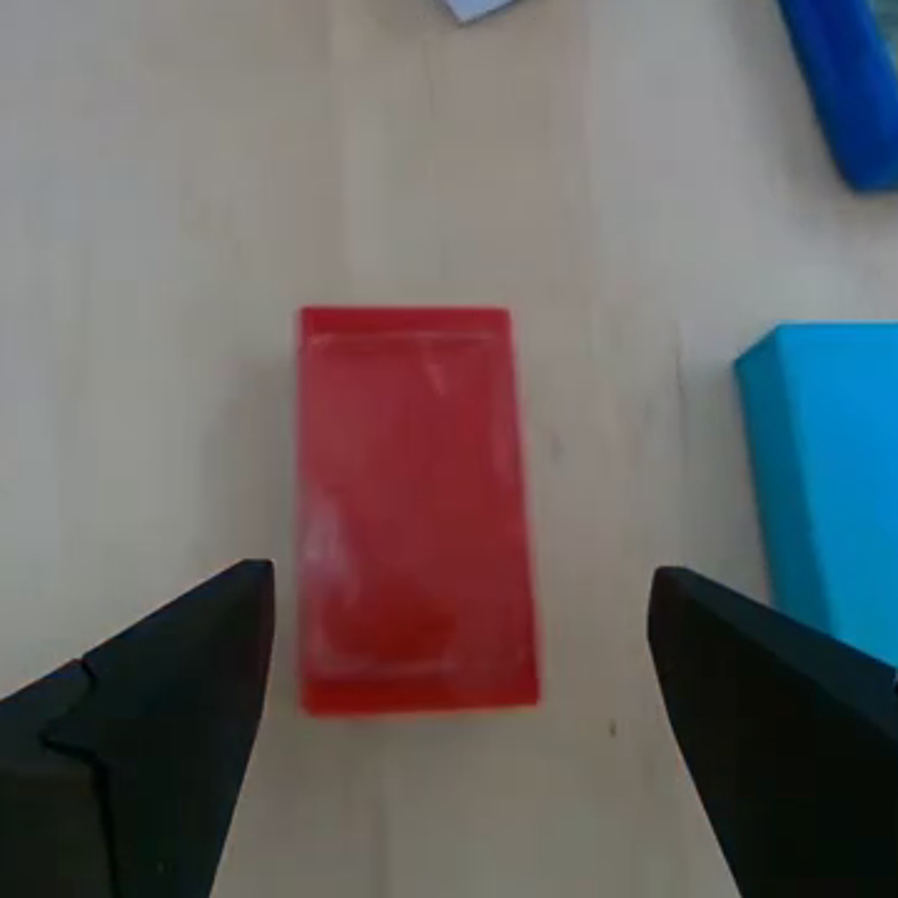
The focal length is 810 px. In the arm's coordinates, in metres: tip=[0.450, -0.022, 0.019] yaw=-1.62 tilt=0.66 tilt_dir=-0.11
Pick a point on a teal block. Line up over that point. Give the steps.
Teal block: pixel (891, 507)
Where the gripper would land: (453, 603)
Offset right in the picture ≈ 0.067 m
Offset up in the picture ≈ 0.014 m
Picture right, in the arm's axes = (cos(yaw), sin(yaw)) = (cos(-1.62), sin(-1.62)) = (-0.049, -0.999)
Picture up, in the arm's axes = (-sin(yaw), cos(yaw)) = (0.999, -0.049)
Move = offset right × picture right + offset up × picture up = 0.067 × (-0.049, -0.999) + 0.014 × (0.999, -0.049) = (0.011, -0.068) m
Target = tip + move = (0.450, -0.022) + (0.011, -0.068) = (0.461, -0.090) m
Distance to move = √(0.011² + (-0.068)²) = 0.069 m
Lined up before the move (within 0.02 m)? 0.069 ≥ 0.02, so no
